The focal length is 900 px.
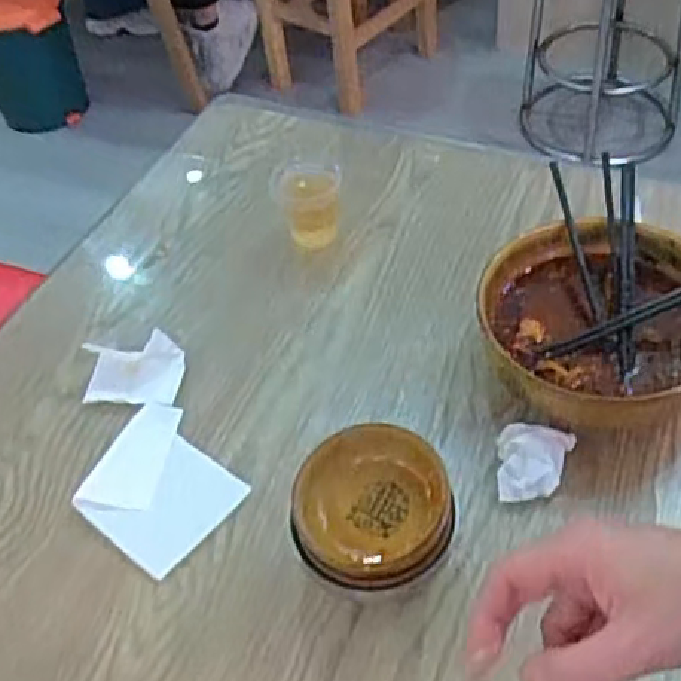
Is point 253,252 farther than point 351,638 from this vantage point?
Yes

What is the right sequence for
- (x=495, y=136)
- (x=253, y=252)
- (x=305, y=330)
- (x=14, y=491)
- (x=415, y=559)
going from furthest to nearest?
(x=495, y=136) → (x=253, y=252) → (x=305, y=330) → (x=14, y=491) → (x=415, y=559)

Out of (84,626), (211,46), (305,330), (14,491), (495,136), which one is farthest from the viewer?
(495,136)

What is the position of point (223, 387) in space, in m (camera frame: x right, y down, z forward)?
(-0.099, 0.040, 0.780)

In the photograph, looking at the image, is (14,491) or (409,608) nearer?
(409,608)

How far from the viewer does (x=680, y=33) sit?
217.1 cm

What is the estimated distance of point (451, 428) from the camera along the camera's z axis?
729 mm

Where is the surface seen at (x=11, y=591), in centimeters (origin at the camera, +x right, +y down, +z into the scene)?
(-23.6, 18.0, 67.3)

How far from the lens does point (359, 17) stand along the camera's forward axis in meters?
2.344

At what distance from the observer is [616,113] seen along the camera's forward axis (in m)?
2.110

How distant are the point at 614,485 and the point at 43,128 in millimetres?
1985

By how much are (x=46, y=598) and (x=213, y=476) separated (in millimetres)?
143

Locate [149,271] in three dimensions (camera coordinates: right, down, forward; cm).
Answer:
(-18.4, -6.7, 88.2)

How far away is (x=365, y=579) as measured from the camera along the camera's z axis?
0.579 m

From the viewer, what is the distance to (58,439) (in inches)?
29.84

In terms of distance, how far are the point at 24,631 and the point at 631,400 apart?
45.7 cm

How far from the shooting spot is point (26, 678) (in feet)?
2.055

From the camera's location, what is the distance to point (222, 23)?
7.113 ft

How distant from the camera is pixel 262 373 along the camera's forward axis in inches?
31.03

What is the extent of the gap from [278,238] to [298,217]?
0.243ft

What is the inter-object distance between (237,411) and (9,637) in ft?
0.761

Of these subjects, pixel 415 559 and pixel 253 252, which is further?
pixel 253 252

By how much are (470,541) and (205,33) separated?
181.0 centimetres
